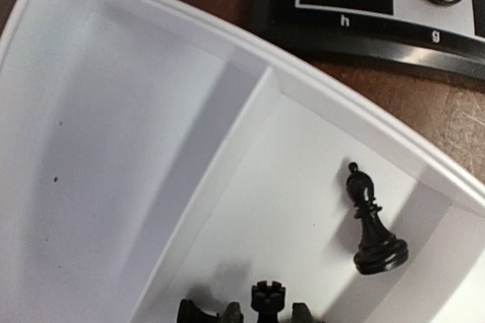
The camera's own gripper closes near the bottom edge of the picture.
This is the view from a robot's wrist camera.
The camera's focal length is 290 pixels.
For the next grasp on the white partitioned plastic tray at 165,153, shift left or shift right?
left
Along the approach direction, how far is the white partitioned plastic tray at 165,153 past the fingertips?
0.037 m
